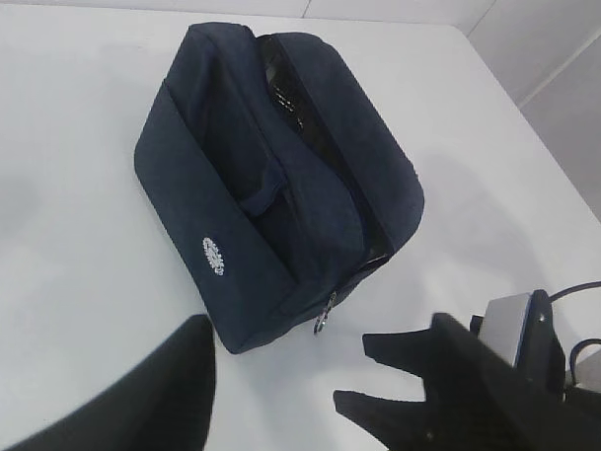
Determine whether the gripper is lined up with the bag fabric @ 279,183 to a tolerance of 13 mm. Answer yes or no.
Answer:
No.
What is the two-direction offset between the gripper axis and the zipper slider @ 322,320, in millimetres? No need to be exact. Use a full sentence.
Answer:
To line the gripper up with the zipper slider @ 322,320 in its own frame, it should move 5 mm to the right and 165 mm down.
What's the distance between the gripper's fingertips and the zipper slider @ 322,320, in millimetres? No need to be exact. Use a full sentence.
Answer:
Measured at the fingertips, my distance to the zipper slider @ 322,320 is 317 mm.
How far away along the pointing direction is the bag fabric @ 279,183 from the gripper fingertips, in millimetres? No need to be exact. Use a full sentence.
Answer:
The bag fabric @ 279,183 lies ahead of the gripper tips, along the gripper axis, by 190 mm.
